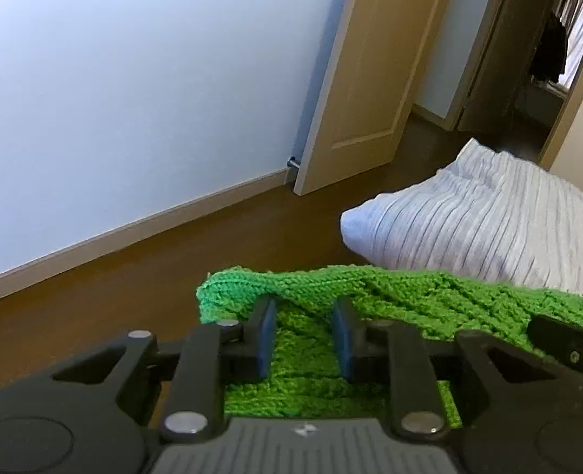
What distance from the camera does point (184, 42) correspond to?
0.958 meters

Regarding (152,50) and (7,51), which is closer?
(7,51)

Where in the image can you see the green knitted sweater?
[370,300]

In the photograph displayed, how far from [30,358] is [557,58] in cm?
442.7

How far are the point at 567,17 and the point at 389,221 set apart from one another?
422.2cm

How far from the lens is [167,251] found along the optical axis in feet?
4.099

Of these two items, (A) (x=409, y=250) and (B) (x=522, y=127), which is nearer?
(A) (x=409, y=250)

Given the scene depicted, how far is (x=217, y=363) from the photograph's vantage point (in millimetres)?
87

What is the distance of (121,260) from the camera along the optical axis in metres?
1.168

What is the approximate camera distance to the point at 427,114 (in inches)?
121.16

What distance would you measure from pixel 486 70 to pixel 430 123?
661 mm

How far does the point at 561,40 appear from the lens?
294.4 centimetres

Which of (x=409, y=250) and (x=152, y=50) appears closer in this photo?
(x=409, y=250)

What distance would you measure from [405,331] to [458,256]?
450 millimetres

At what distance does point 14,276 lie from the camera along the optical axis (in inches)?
36.14

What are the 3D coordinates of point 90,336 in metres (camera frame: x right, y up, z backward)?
(-0.525, -0.266, -0.938)

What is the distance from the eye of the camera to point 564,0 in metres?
2.893

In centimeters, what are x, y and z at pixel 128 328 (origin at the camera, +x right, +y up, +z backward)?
(-43.3, -24.8, -99.8)
